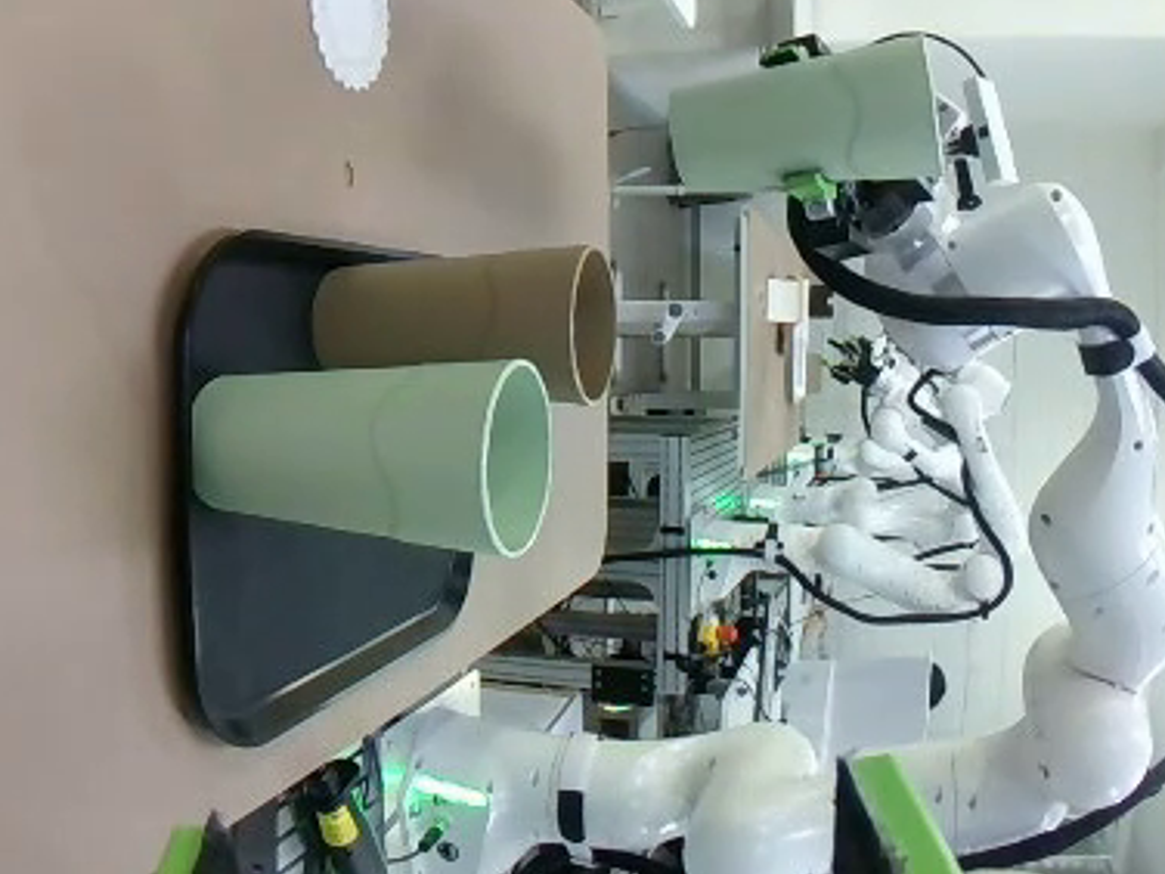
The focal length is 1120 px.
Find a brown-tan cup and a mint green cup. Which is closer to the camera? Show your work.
Brown-tan cup: pixel (509, 305), depth ≈ 55.9 cm
Mint green cup: pixel (432, 457), depth ≈ 43.5 cm
Compare the depths: 43.5 < 55.9
Closer to the camera: mint green cup
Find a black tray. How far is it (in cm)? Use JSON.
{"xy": [295, 612], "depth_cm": 60.6}
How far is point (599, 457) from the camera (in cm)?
119.3
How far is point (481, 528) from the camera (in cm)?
44.0
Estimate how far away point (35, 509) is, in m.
0.411
